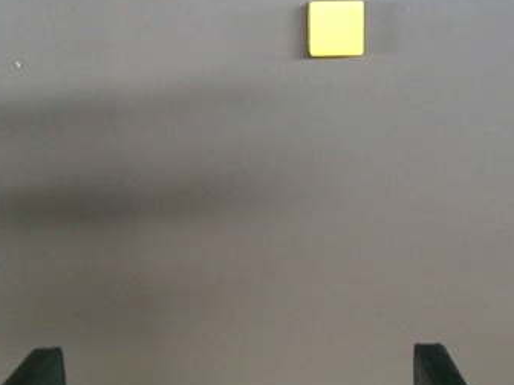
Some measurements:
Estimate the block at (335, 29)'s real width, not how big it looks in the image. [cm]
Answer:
From the image, the width of the block at (335, 29) is estimated at 5.6 cm.
